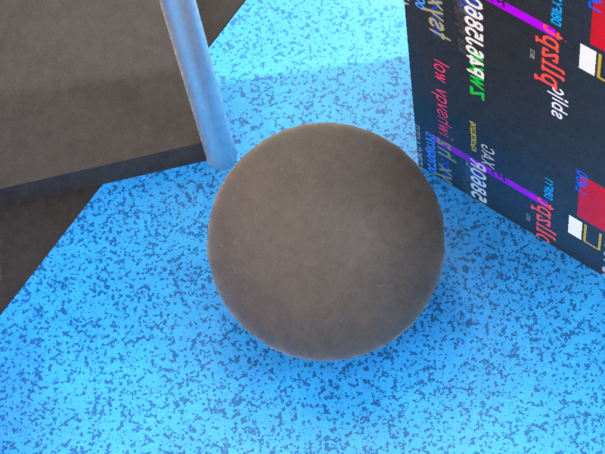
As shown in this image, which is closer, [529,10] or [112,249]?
[529,10]

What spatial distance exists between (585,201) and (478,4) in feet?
0.248

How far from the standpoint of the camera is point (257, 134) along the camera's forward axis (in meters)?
0.553

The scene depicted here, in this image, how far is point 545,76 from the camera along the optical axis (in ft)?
1.466

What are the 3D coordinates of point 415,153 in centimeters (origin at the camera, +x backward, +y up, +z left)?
(-54.4, 2.2, -3.5)

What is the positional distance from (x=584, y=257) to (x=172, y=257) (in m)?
0.124

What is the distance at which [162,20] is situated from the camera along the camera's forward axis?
563 mm

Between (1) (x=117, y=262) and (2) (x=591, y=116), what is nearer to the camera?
(2) (x=591, y=116)

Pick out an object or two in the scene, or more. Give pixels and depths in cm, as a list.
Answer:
- ball (326,241): 46.1 cm

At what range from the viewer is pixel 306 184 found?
46.6 cm

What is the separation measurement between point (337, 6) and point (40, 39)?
9.6 centimetres

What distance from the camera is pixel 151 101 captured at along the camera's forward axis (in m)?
0.549

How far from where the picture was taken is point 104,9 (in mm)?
567

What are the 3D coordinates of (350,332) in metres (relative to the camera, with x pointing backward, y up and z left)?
(-0.473, -0.028, -0.013)

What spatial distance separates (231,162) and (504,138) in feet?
0.317

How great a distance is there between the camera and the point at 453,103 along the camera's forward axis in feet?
1.615

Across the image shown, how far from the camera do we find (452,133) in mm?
508
